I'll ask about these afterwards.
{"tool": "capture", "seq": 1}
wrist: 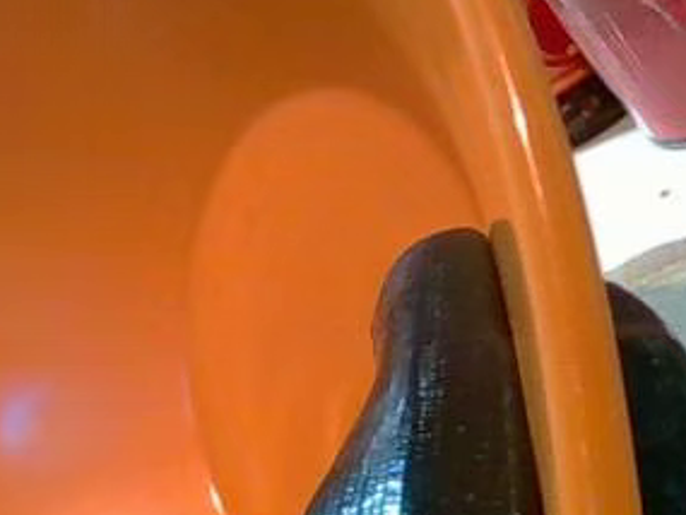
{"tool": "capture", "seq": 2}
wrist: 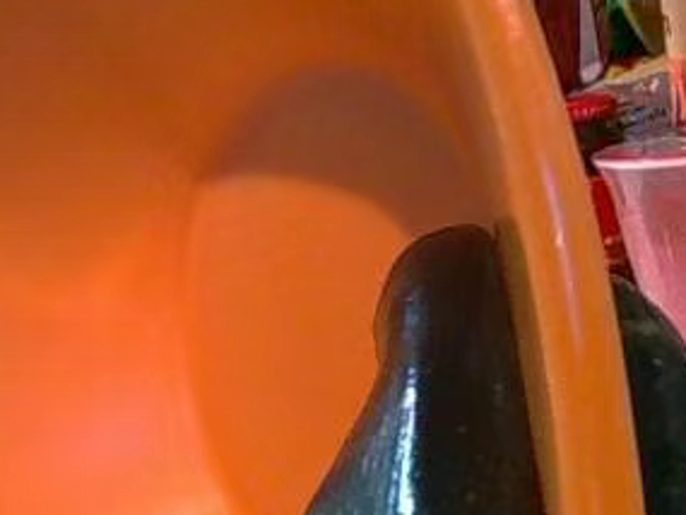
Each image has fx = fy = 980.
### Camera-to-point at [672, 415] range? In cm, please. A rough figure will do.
6 cm, roughly.

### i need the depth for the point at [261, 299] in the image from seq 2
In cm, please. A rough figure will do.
The camera is 16 cm from the point at [261, 299] in the image from seq 2.

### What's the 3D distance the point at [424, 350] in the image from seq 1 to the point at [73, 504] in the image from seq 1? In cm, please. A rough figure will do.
Around 15 cm.

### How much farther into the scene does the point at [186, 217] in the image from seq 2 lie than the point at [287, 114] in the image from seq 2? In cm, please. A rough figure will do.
The gap is 3 cm.

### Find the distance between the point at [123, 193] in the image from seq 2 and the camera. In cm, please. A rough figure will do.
18 cm or so.

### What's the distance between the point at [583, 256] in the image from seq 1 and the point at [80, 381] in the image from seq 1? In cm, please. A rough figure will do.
About 16 cm, straight-line.

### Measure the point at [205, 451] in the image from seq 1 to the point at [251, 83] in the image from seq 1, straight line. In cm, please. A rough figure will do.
approx 8 cm

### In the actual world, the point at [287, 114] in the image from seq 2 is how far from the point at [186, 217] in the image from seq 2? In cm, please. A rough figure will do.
4 cm

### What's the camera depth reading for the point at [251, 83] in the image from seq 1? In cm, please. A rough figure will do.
That's 16 cm.

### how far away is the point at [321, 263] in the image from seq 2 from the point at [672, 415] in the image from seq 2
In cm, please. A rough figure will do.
That's roughly 9 cm.

